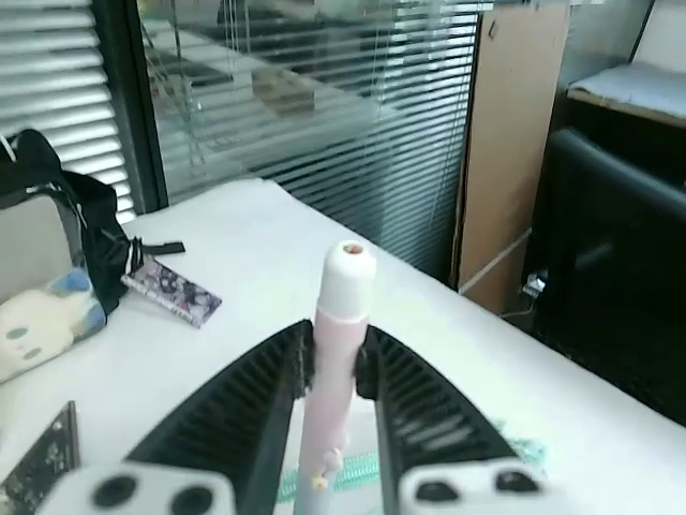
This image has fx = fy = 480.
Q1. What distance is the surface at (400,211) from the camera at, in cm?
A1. 112.8 cm from the camera.

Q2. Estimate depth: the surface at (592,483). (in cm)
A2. 40.1 cm.

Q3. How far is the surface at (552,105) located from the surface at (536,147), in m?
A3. They're about 0.111 m apart.

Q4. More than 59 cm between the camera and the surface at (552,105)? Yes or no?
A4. yes

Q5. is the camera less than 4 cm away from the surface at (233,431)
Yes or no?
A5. no

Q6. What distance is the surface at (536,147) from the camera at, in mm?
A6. That's 1255 mm.

